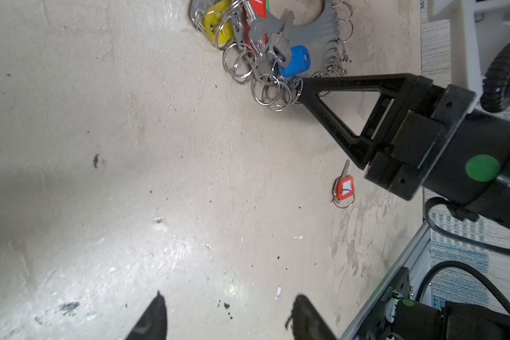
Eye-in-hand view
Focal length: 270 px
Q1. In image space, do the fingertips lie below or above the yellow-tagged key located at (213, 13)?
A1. below

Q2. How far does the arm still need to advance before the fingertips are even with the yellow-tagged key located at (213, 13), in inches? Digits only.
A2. 5.4

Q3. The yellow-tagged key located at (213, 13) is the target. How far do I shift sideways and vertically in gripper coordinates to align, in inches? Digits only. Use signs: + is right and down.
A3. -0.3, -3.3

